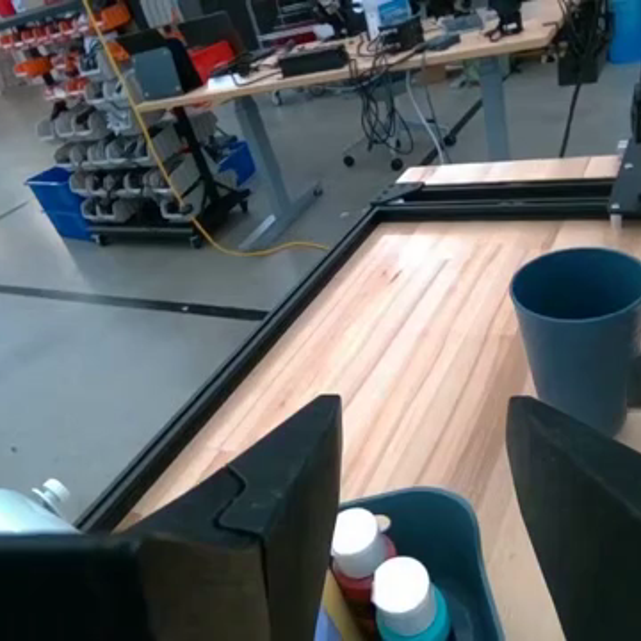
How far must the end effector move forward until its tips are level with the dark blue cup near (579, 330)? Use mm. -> 229 millimeters
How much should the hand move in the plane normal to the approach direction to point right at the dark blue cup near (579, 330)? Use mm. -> Right: 112 millimeters / down: 66 millimeters
